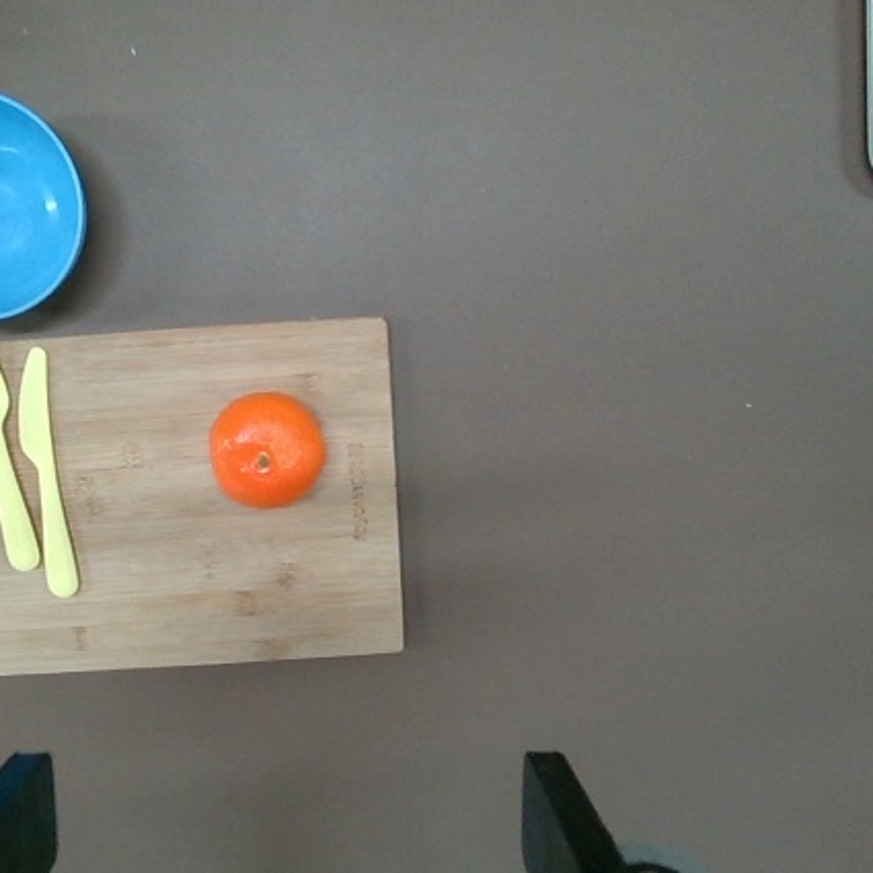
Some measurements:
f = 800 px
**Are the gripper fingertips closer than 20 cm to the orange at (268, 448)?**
no

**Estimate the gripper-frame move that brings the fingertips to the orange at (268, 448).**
left 3.6 cm, up 4.6 cm and forward 33.4 cm

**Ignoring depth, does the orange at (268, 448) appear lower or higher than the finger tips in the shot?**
higher

